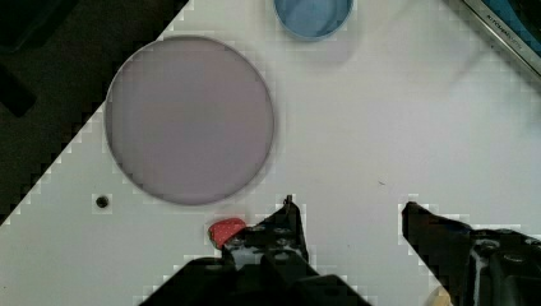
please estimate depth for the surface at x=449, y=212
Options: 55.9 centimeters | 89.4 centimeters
55.9 centimeters
